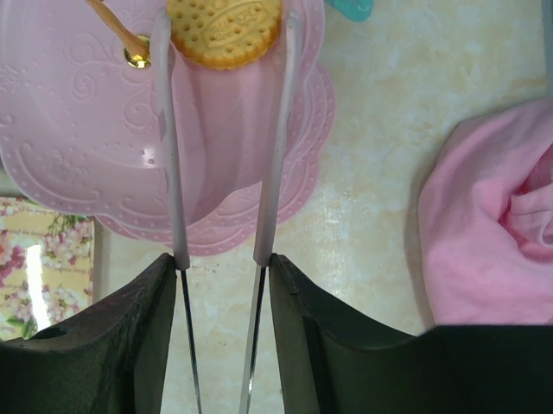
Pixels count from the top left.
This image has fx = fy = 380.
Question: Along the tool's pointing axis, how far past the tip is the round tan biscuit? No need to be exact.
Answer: Roughly 0.07 metres.

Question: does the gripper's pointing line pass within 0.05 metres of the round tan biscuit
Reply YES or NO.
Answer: NO.

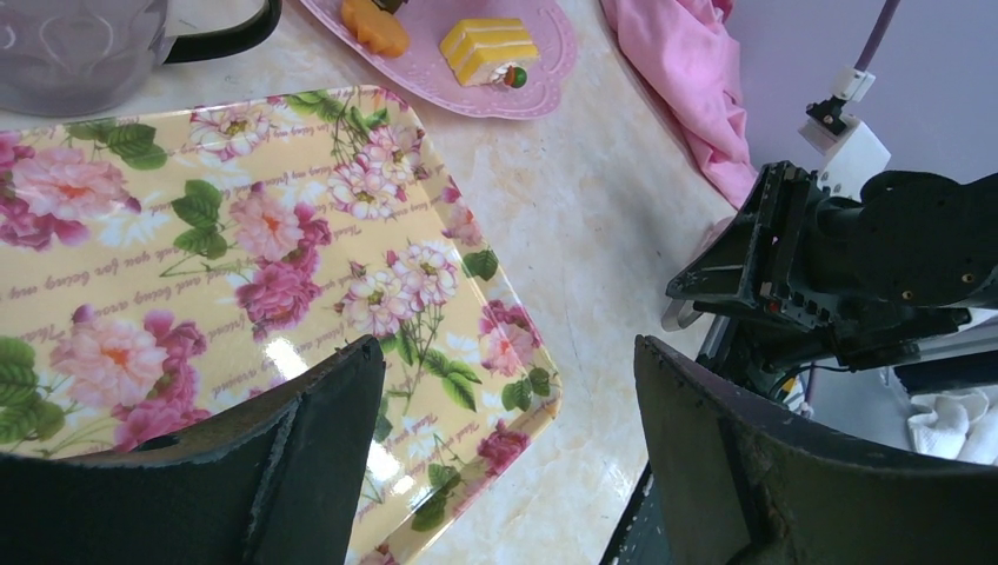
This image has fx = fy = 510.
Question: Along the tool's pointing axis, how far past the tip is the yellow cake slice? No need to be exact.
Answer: Roughly 0.25 metres.

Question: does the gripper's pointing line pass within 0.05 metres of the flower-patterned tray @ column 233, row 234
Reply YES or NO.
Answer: NO.

